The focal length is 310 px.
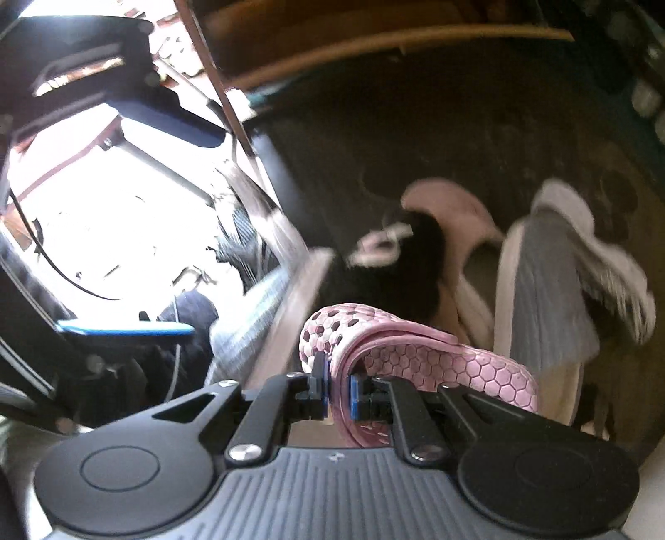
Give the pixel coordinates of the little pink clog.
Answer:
(437, 362)

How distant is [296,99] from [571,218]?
55.1cm

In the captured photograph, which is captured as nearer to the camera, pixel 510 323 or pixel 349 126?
pixel 510 323

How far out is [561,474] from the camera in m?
0.038

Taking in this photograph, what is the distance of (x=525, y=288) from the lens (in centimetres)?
24.9

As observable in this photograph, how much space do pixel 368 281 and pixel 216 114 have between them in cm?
53.2

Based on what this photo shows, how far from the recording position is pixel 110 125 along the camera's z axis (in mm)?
218

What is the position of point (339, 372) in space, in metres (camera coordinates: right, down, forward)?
(0.001, 0.033, 0.118)

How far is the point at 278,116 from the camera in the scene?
546 millimetres

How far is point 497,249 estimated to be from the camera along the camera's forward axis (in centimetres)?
30.9

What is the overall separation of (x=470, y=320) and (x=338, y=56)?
32.0 cm

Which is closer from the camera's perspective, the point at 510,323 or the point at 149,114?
the point at 149,114

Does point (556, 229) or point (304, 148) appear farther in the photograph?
point (304, 148)

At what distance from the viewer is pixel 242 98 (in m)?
0.582

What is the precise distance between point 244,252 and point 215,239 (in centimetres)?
5.4

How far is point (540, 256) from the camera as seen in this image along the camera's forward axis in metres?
0.249

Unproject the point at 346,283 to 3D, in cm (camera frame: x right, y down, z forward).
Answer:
(0.8, -0.4, 25.3)

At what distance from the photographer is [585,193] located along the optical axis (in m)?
0.404
